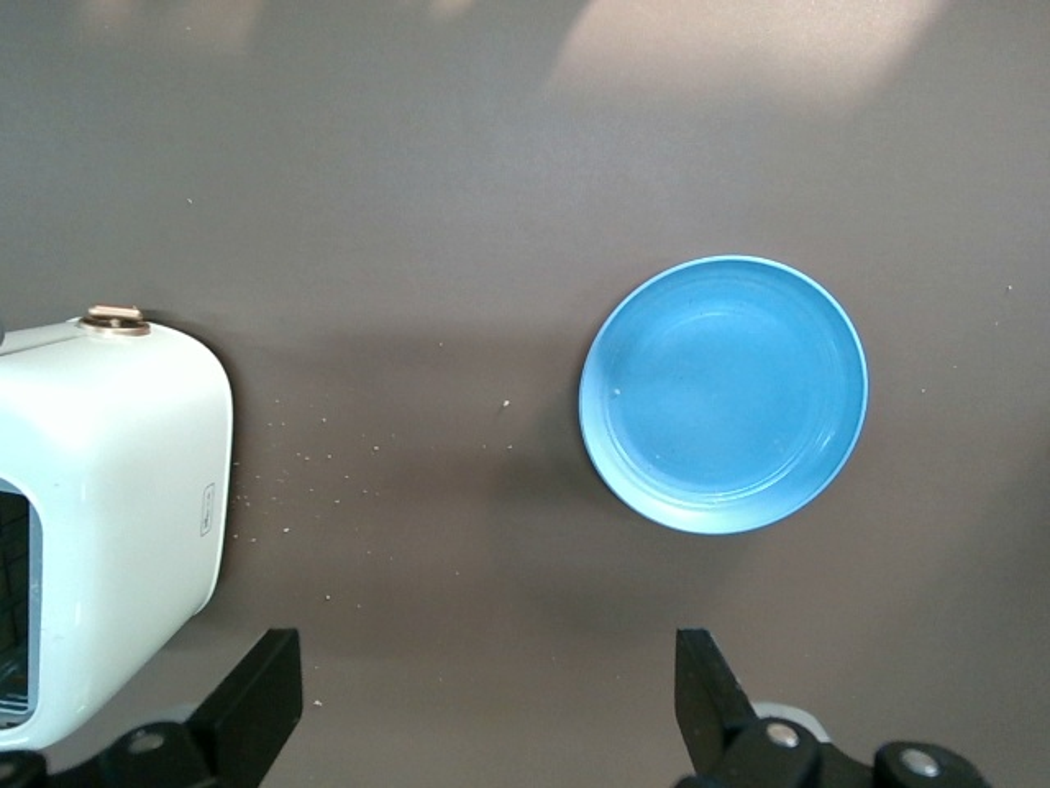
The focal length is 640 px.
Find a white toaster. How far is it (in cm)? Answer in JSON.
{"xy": [115, 401], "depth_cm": 33.4}
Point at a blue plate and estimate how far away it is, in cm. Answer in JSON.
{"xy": [724, 386], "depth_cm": 45.4}
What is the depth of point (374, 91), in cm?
41.5
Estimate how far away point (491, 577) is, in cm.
49.9
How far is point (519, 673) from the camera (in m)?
0.520
